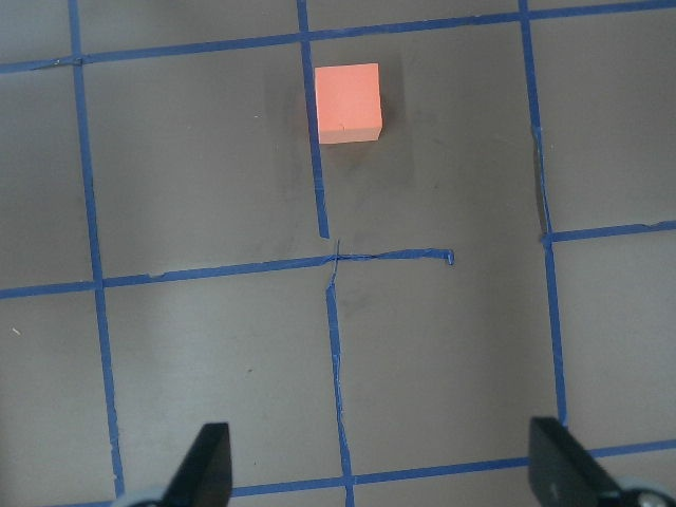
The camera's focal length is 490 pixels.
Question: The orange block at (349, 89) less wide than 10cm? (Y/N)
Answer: Y

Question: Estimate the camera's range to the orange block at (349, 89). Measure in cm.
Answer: 46.4cm, roughly.

